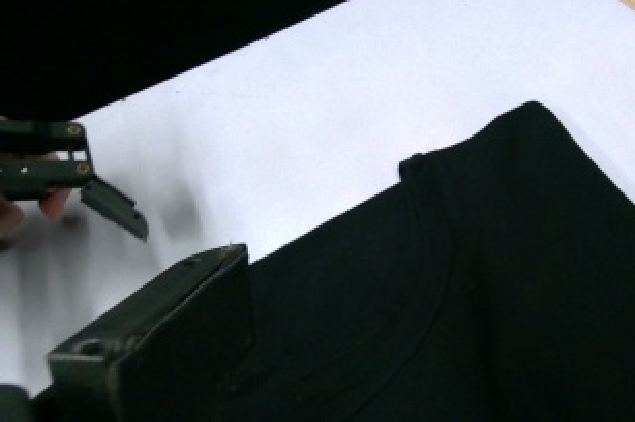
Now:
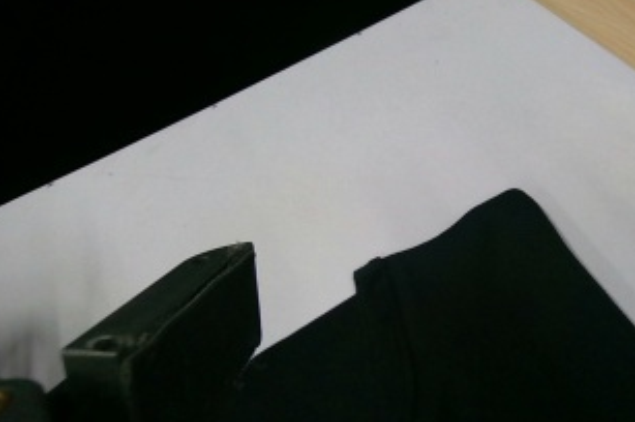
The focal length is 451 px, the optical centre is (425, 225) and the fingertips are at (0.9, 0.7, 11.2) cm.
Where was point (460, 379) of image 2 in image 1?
[489, 239]
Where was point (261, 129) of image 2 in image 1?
[311, 57]
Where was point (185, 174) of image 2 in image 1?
[244, 93]
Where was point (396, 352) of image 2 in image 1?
[436, 222]
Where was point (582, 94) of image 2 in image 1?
[592, 31]
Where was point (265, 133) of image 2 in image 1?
[315, 60]
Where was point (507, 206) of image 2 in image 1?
[527, 115]
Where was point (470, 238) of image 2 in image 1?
[497, 139]
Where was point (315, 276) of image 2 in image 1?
[364, 170]
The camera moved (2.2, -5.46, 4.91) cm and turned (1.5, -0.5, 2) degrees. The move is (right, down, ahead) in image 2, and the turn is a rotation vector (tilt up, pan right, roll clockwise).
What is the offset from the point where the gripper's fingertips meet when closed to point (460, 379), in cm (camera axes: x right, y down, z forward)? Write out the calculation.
Same point in image 1: (489, 239)
Lens distortion: small
With the camera's turn undone = (489, 239) rotated by (-1.5, 0.5, -2) degrees = (494, 249)
Parallax in y = 249 - 379 = -130 px
Pixels from centre = 249 - 225 = 24 px
Depth = (focal length * move down - pixels from centre * move ahead) / parallax = (451 * (-5.46) - 24 * 4.91) / (-130) = (-2462.46 - 117.84) / (-130) = -2580.3 / (-130) = 19.8 cm
Right of the camera = (x - centre x) * depth / focal length = (460 - 425) * 19.8 / 451 = 1.5 cm
Down from the camera = (y - centre y) * depth / focal length = (379 - 225) * 19.8 / 451 = 6.8 cm
From the fingertips = (right, down, depth) - fingertips = (1.5, 6.8, 19.8) - (0.9, 0.7, 11.2) = (0.6, 6.1, 8.6) cm
If I closed now, would that point be between the fingertips? no
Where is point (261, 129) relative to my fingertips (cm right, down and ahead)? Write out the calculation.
Same point in image 1: (311, 57)
Lens distortion: small
With the camera's turn undone = (311, 57) rotated by (-1.5, 0.5, -2) degrees = (311, 75)
Parallax in y = 75 - 129 = -54 px
Pixels from centre = 75 - 225 = -150 px
Depth = (focal length * move down - pixels from centre * move ahead) / parallax = (451 * (-5.46) - (-150) * 4.91) / (-54) = (-2462.46 - (-736.5)) / (-54) = -1725.96 / (-54) = 32.0 cm
Right of the camera = (x - centre x) * depth / focal length = (261 - 425) * 32.0 / 451 = -11.6 cm
Down from the camera = (y - centre y) * depth / focal length = (129 - 225) * 32.0 / 451 = -6.8 cm
From the fingertips = (right, down, depth) - fingertips = (-11.6, -6.8, 32.0) - (0.9, 0.7, 11.2) = (-12.5, -7.5, 20.8) cm
If I closed now, would that point be between the fingertips? no
